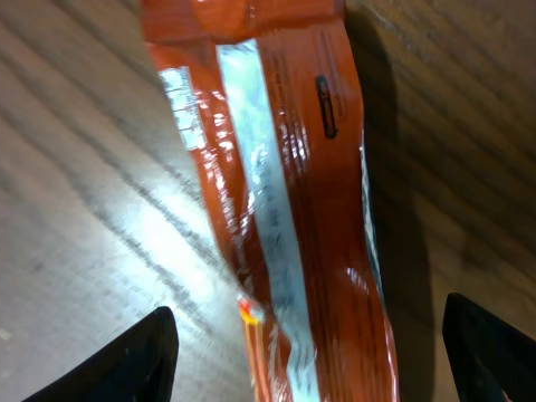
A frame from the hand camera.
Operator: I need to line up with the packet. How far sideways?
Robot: That's 11 mm to the left.
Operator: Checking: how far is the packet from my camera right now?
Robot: Maybe 83 mm.
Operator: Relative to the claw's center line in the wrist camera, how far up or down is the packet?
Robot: A correction of 66 mm up.
